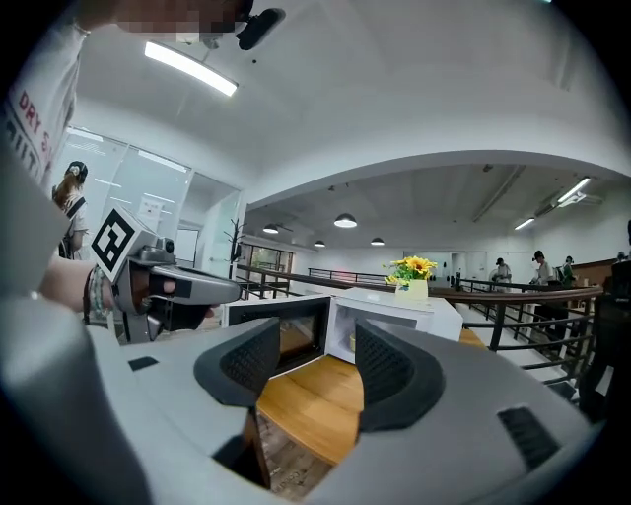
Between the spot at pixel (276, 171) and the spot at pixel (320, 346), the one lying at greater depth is the spot at pixel (276, 171).
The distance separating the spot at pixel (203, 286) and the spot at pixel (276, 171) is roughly 244 centimetres.
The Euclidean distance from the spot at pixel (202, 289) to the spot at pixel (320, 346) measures 48 centimetres.
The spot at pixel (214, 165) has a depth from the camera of 191 centimetres.
